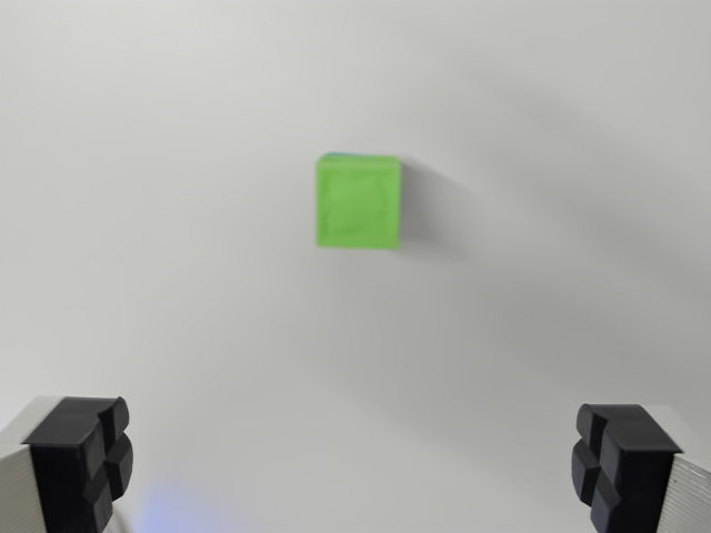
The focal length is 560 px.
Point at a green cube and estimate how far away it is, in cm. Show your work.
Pixel: (357, 185)
Endpoints: (317, 201), (399, 201)
Apparent span = 399 - 317 = 82 px
Real span ~ 5.3 cm
Depth = focal length * real span / apparent span = 560 * 5.3 / 82 = 36.2 cm
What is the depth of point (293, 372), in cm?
50.1
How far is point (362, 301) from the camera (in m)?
0.482
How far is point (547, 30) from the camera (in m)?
0.423
